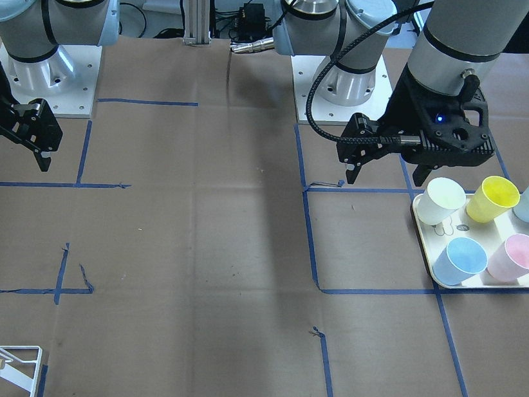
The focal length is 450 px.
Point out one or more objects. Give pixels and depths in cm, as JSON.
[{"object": "aluminium frame post", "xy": [196, 2], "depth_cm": 109.0}]
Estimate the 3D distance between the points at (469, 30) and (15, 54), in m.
0.92
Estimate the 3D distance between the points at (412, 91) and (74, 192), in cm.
71.2
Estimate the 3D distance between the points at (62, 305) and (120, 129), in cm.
43.5
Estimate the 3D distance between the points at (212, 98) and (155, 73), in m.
0.17
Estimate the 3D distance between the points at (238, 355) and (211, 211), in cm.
30.4
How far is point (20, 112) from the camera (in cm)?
49.4
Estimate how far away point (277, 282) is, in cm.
87.1
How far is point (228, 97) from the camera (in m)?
1.11
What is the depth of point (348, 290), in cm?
87.0
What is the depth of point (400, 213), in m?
0.97
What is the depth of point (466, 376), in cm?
80.0
